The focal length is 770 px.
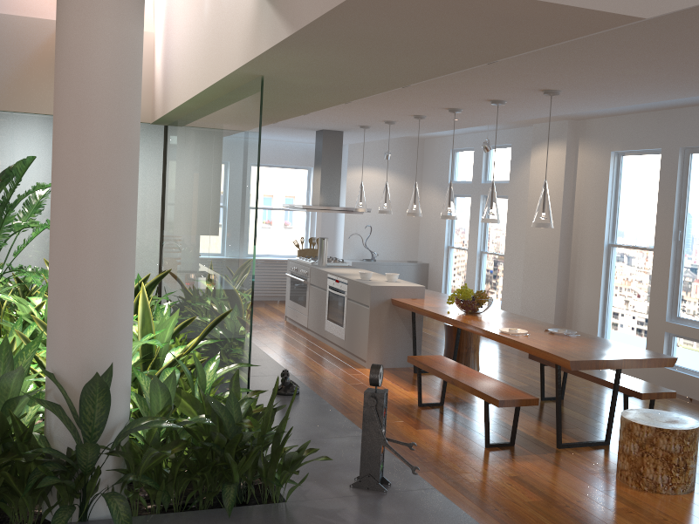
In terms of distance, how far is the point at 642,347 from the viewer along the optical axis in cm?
789

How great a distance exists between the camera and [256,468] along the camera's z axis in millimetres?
3244

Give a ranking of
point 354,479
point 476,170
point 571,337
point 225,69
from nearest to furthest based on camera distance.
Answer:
point 354,479, point 225,69, point 571,337, point 476,170

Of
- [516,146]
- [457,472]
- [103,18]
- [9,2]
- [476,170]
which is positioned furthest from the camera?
[476,170]

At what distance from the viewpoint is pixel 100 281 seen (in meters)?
2.96

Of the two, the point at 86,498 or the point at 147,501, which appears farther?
the point at 147,501

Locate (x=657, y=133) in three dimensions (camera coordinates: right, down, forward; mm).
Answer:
(3050, -1271, 7644)

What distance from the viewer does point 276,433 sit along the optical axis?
3251 mm

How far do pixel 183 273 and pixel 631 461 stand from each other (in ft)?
11.4

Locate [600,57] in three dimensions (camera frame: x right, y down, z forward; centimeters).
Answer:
(140, -114, 429)

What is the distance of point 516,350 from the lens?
9109 mm

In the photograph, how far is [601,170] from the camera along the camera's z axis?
8.41 m

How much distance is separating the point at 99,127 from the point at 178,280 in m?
3.47

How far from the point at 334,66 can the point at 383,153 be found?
28.7 feet

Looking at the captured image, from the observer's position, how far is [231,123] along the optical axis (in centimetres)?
453

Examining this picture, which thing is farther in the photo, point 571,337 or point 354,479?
point 571,337

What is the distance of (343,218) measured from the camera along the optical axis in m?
12.1

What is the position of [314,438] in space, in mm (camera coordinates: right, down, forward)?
(-188, 949, 4187)

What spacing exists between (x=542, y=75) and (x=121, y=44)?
294 cm

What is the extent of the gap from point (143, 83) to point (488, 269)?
18.3ft

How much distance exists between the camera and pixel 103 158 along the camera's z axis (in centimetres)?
293

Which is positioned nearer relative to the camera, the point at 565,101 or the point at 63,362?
the point at 63,362

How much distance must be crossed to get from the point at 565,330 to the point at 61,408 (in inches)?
164
